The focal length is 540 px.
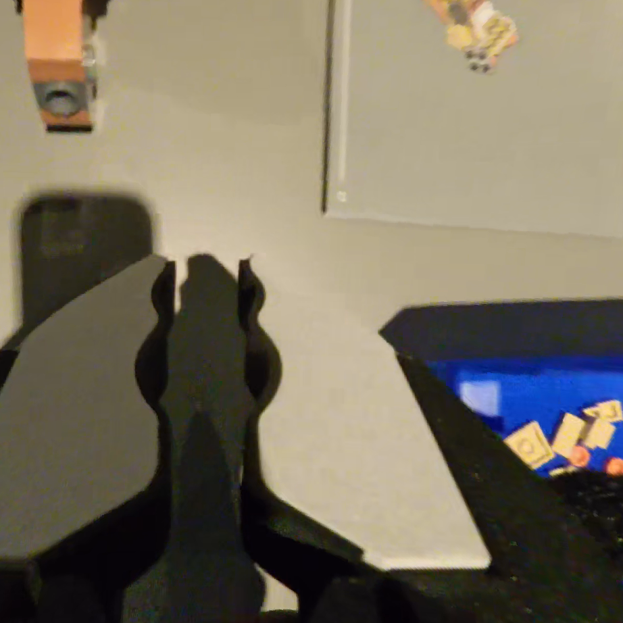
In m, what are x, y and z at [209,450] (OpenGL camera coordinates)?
(-0.040, -0.051, -0.199)

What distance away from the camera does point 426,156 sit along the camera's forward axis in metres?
0.225

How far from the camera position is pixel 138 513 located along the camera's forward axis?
0.219 ft

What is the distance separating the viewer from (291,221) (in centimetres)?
21.1

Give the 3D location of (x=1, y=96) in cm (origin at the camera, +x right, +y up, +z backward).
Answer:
(-11.4, 7.9, -17.9)

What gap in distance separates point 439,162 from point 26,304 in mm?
168

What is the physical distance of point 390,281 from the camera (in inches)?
8.77

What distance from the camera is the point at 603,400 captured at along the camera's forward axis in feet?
0.802

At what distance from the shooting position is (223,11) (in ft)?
0.672

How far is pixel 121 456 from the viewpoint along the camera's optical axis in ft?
0.237

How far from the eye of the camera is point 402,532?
0.232ft

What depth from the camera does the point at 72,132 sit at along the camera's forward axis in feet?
0.611

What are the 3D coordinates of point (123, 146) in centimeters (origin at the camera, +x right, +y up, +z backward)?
(-7.2, 6.2, -19.2)
